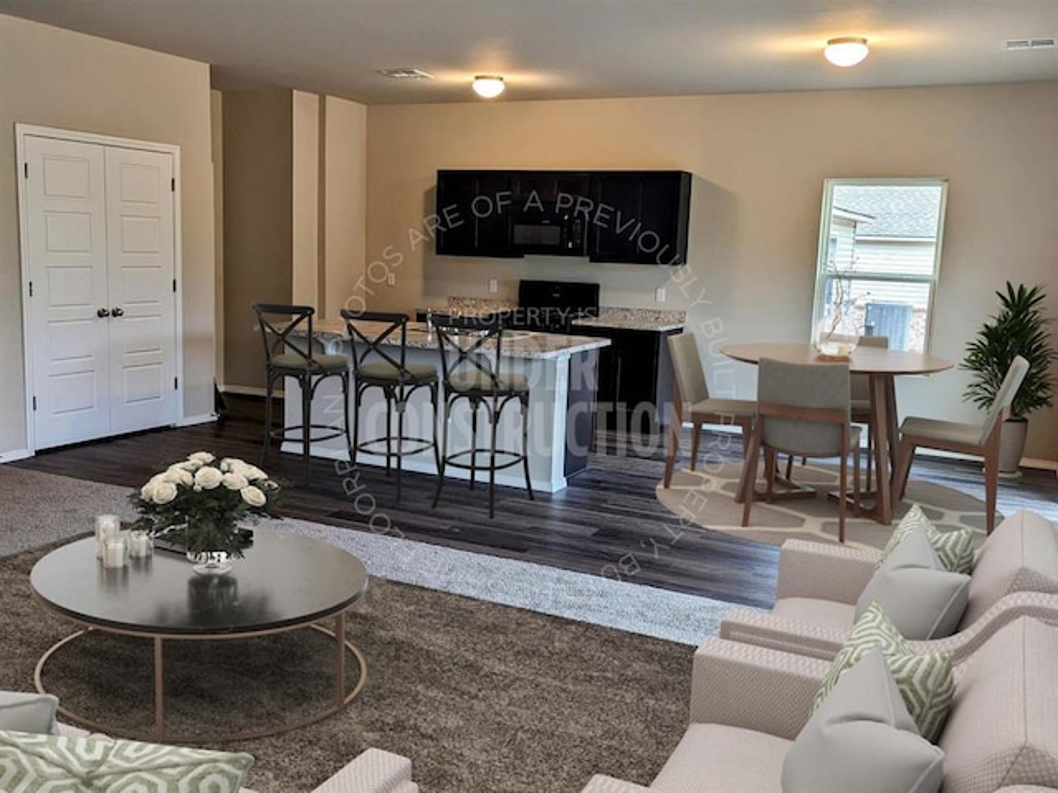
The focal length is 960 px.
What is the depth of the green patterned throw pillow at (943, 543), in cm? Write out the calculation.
Edge pixels: (886, 543), (974, 555)
Actual span ≈ 23.2 cm
Span in the image = √((974 - 886)² + (555 - 543)²) = 89 px
Distance = focal length × actual span / span in the image = 960 × 23.2 / 89 = 250.2 cm
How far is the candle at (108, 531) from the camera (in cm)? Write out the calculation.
Edge pixels: (102, 514), (102, 557)
Actual span ≈ 14.2 cm
Span in the image = 557 - 514 = 43 px
Distance = focal length × actual span / span in the image = 960 × 14.2 / 43 = 317.0 cm
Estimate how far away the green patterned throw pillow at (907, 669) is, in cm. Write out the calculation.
Edge pixels: (835, 655), (951, 708)
Actual span ≈ 22.3 cm
Span in the image = √((951 - 835)² + (708 - 655)²) = 128 px
Distance = focal length × actual span / span in the image = 960 × 22.3 / 128 = 167.2 cm
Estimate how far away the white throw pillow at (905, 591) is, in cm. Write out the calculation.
Edge pixels: (911, 531), (857, 619)
Actual span ≈ 23.4 cm
Span in the image = √((911 - 857)² + (619 - 531)²) = 103 px
Distance = focal length × actual span / span in the image = 960 × 23.4 / 103 = 218.1 cm
